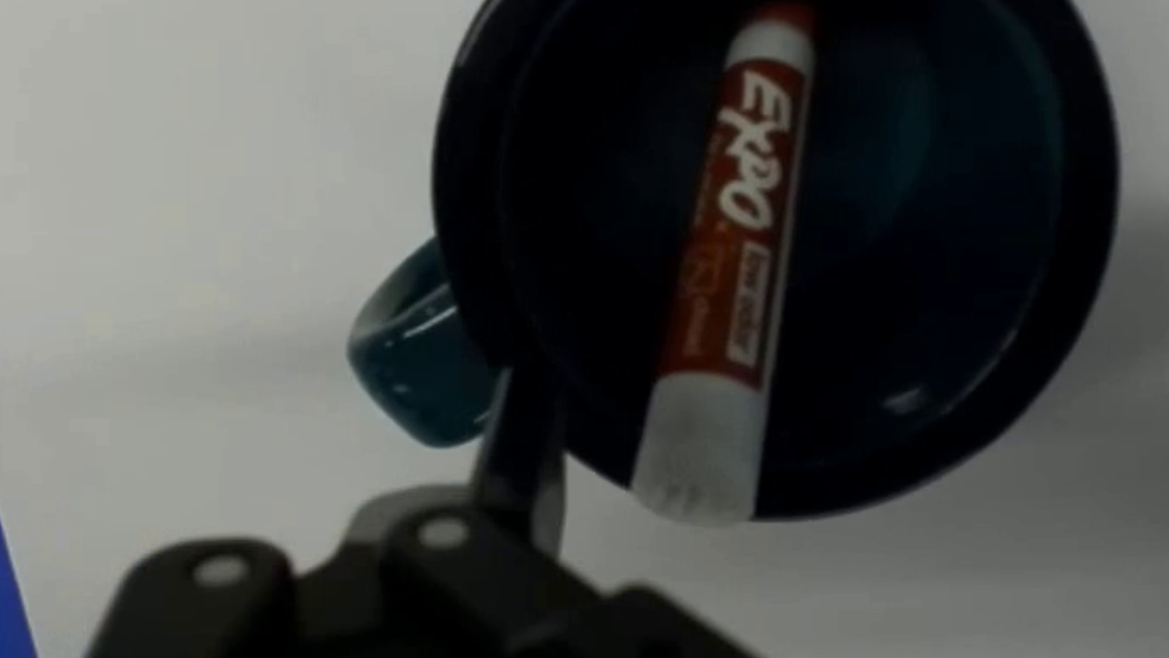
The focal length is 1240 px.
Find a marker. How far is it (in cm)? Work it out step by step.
Pixel: (738, 228)
Endpoints: (683, 254), (783, 269)
Apparent size = sqrt((783 - 683)^2 + (269 - 254)^2) = 101 px
True size ≈ 1.6 cm
Depth = focal length * true size / apparent size = 1240 * 1.6 / 101 = 19.6 cm
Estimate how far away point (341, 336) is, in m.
0.286
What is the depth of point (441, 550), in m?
0.112
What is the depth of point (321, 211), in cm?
27.7
